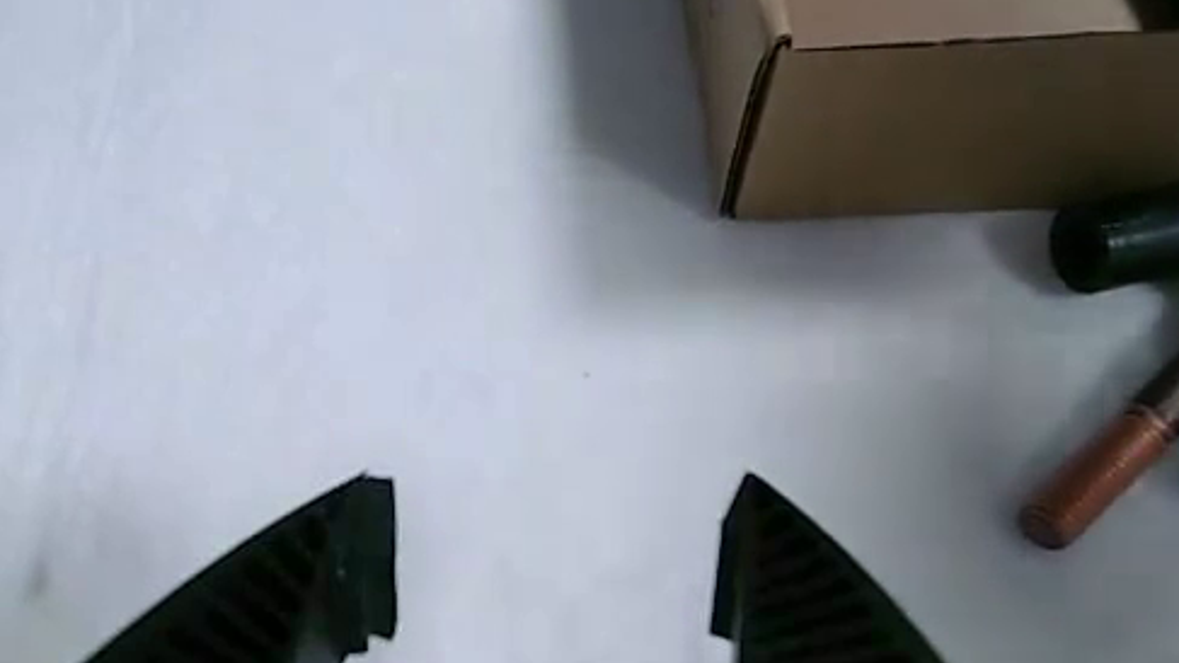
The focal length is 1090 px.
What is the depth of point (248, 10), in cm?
26.7
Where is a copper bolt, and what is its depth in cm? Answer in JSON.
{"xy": [1124, 463], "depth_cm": 18.8}
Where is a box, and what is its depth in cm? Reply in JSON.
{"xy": [880, 124], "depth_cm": 19.9}
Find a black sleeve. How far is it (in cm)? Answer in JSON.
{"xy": [1139, 238], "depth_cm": 20.3}
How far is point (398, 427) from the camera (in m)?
0.207
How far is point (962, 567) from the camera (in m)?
0.188
